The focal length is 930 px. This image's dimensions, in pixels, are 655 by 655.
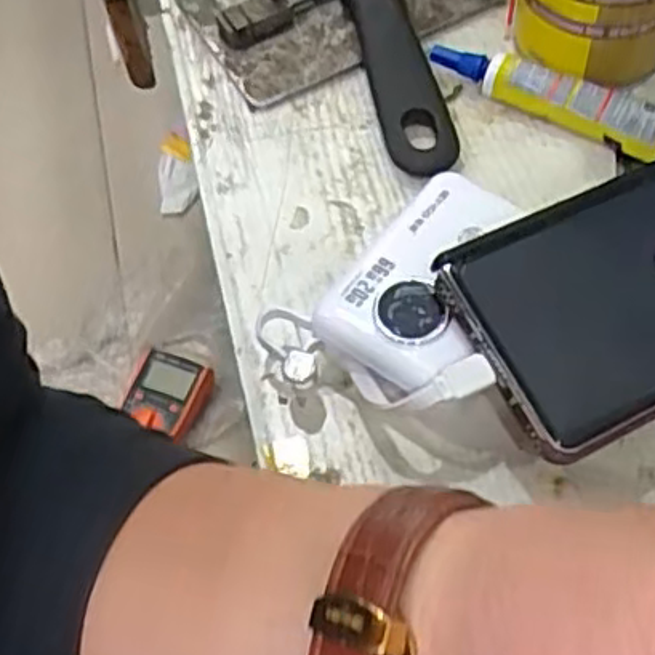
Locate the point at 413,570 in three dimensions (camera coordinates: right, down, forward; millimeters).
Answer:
(17, 48, 185)

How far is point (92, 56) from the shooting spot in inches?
58.69

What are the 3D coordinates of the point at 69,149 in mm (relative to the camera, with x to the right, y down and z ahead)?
(-411, -284, 1491)

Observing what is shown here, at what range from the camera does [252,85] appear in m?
0.402

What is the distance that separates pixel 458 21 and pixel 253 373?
0.193 meters

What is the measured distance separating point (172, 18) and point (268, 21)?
53mm

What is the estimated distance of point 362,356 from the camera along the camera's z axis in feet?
1.005

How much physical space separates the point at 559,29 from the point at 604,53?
0.020m

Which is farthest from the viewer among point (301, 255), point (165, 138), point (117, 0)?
point (165, 138)

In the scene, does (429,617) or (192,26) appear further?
(192,26)

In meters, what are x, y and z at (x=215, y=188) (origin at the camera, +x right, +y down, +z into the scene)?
(-0.045, -0.056, 0.376)

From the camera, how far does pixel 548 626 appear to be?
0.513 feet

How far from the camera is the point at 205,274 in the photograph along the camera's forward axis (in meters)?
1.298

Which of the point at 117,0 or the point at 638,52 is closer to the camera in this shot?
the point at 638,52

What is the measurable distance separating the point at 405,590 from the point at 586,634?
0.142 ft

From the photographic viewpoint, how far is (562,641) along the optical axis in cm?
15.4

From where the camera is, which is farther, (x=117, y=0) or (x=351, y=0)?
(x=117, y=0)

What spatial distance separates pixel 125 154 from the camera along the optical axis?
1.427 metres

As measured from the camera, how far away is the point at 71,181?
147.8 cm

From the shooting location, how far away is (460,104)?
1.288 feet

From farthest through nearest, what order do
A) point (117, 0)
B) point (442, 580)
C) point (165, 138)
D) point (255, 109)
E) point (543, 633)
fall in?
point (165, 138), point (117, 0), point (255, 109), point (442, 580), point (543, 633)

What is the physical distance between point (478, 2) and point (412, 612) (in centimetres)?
31.3

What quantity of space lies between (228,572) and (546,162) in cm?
22.4
